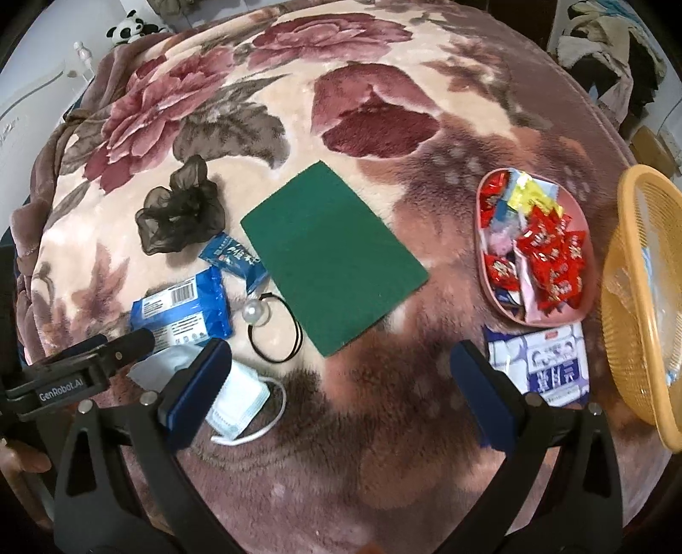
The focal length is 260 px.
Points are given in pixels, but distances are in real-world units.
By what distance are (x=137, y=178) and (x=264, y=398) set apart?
458 mm

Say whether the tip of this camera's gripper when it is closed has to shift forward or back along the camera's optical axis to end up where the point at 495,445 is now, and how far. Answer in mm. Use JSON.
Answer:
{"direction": "back", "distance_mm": 70}

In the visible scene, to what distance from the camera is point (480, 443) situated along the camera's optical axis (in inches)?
5.75

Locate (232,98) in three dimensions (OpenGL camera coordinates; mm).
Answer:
(-182, 305, -362)

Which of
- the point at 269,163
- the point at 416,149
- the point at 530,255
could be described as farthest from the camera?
the point at 269,163

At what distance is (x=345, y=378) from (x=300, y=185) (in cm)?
16.9

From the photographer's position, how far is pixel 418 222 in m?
0.207

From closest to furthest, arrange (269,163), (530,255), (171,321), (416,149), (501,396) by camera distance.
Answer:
(501,396), (530,255), (171,321), (416,149), (269,163)

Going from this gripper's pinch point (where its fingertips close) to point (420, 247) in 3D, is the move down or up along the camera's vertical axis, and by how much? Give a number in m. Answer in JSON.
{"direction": "up", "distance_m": 0.056}

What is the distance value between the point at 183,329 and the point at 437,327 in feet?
0.734

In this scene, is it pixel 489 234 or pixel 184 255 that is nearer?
pixel 489 234

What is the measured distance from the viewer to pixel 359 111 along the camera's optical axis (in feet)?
0.952

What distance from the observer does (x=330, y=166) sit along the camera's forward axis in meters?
0.251

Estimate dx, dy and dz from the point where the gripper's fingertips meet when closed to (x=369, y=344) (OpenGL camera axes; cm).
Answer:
(2.3, -1.7, -5.9)

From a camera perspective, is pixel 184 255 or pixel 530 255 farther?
pixel 184 255

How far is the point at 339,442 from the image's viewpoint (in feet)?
0.518

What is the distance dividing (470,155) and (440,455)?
27.3 centimetres

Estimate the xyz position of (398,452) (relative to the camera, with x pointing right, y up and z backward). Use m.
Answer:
(0.044, -0.129, -0.151)

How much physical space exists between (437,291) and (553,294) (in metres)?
0.099

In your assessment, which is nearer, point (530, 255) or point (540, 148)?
point (530, 255)

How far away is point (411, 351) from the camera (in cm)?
18.0

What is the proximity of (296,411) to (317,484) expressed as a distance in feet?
0.199

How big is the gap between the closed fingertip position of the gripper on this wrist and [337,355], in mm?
65

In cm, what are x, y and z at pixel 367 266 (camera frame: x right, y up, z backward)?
(2.3, 0.4, -19.8)

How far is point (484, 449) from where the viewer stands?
0.471ft

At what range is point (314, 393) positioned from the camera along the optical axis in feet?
0.585

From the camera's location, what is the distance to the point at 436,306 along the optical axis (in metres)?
0.188
